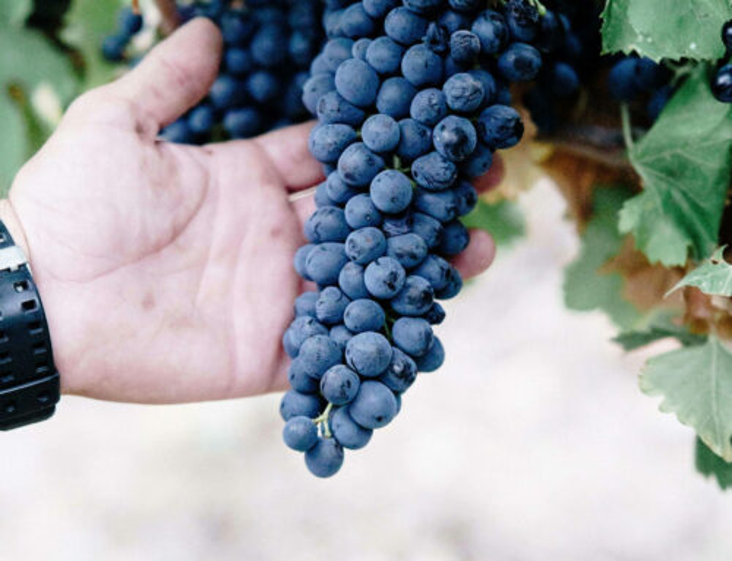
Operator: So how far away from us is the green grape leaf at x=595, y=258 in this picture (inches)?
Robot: 20.8 inches.
